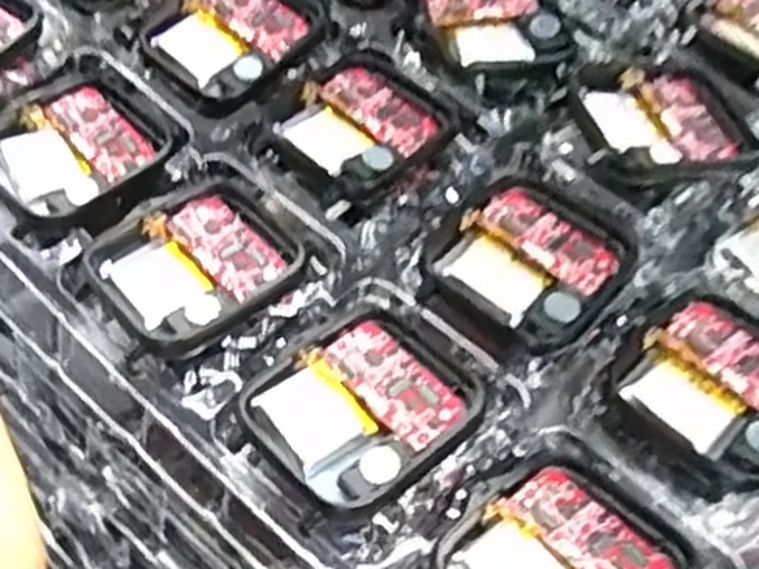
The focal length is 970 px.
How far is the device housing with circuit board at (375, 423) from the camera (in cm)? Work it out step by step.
Edges: (288, 471), (425, 346)
Physical size: about 3.8 cm
Size in the image = sqrt((425 - 288)^2 + (471 - 346)^2) = 185 px
Distance = focal length * physical size / size in the image = 970 * 3.8 / 185 = 19.9 cm
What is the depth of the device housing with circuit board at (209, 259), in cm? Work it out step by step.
Edges: (119, 322), (271, 223)
Physical size: about 4.1 cm
Size in the image = sqrt((271 - 119)^2 + (322 - 223)^2) = 181 px
Distance = focal length * physical size / size in the image = 970 * 4.1 / 181 = 22.0 cm
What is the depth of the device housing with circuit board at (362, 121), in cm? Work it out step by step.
Edges: (307, 82), (412, 173)
Physical size: about 3.5 cm
Size in the image = sqrt((412 - 307)^2 + (173 - 82)^2) = 139 px
Distance = focal length * physical size / size in the image = 970 * 3.5 / 139 = 24.4 cm
